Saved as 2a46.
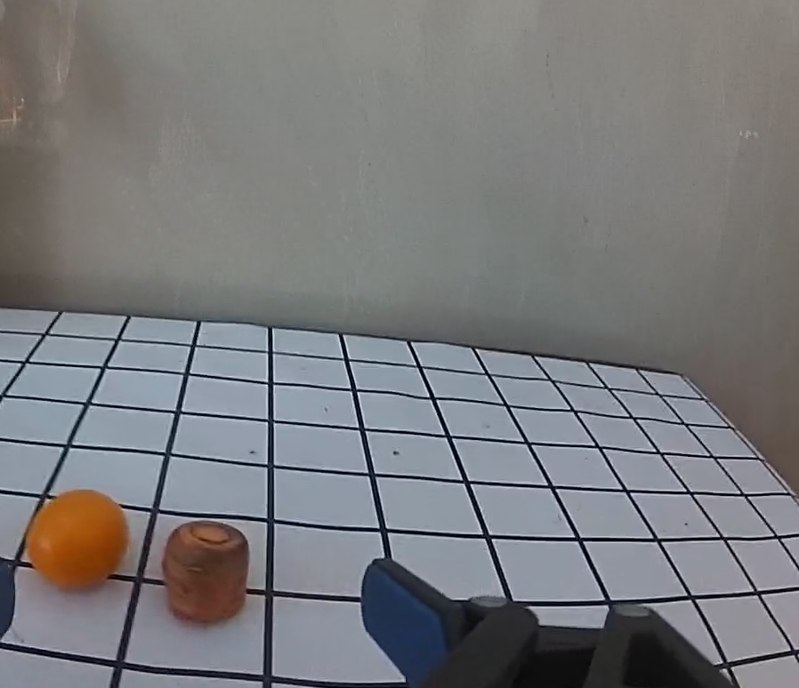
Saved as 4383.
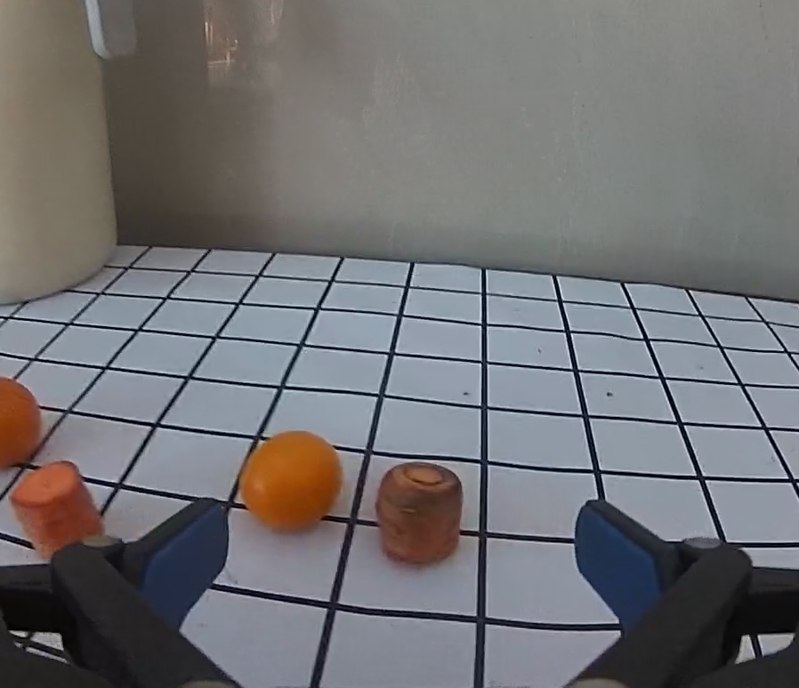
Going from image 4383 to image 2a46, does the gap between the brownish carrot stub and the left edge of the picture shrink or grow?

shrink

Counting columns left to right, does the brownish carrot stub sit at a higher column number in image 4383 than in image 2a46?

yes

